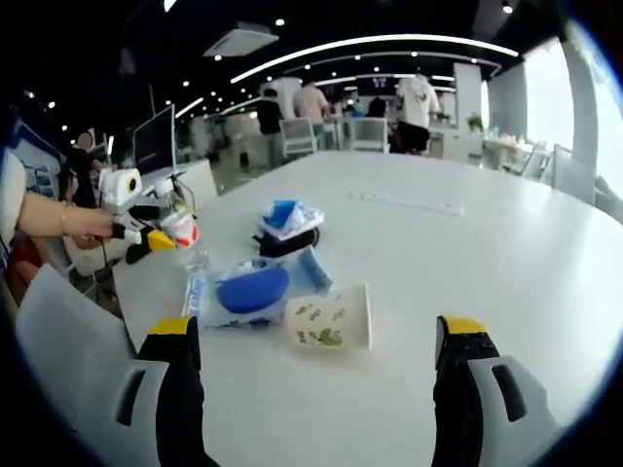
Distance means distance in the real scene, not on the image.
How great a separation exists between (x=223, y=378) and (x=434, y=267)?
1.051ft

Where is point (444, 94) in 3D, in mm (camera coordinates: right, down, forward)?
(3344, -3505, 3730)

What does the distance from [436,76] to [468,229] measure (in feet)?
19.621

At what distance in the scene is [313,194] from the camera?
0.578m

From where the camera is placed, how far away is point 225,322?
22.4 centimetres

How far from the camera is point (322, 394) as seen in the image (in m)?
0.150

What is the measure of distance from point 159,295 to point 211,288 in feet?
0.401

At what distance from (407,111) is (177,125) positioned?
16.503 feet

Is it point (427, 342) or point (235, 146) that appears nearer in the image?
point (427, 342)

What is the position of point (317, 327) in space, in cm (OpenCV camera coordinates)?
(0.2, 8.9, 17.3)

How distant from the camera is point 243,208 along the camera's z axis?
0.554 m

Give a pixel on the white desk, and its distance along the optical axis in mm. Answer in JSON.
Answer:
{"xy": [467, 253], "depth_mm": 283}

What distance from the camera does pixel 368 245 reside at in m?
0.346

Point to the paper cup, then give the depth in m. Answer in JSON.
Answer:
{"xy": [331, 319], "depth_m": 0.171}

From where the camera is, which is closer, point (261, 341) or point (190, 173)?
point (261, 341)

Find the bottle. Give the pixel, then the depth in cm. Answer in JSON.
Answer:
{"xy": [183, 232], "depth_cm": 27.3}

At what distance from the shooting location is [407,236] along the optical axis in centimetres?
35.3

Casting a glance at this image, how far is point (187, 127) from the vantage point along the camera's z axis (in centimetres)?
400.7

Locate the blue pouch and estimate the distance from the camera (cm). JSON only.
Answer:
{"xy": [251, 289], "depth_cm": 27.3}

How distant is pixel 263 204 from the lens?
55.8cm

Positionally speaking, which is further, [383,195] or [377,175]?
[377,175]
